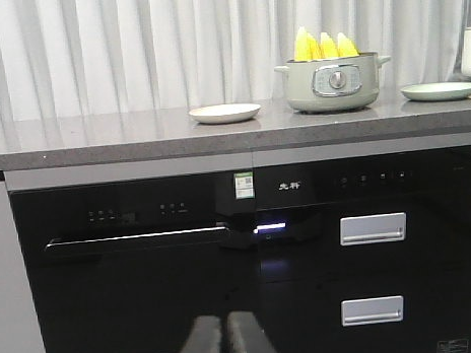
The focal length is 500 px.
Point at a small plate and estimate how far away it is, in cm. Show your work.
Location: (207, 116)
Edge pixels: (193, 117), (259, 109)
Apparent size = √((259 − 193)² + (117 − 109)²) = 66 px
Real size ≈ 17.1 cm
Depth = focal length × real size ÷ apparent size = 500 × 17.1 ÷ 66 = 129.5 cm
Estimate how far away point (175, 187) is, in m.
1.217
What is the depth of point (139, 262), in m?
1.271
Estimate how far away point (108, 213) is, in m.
1.230
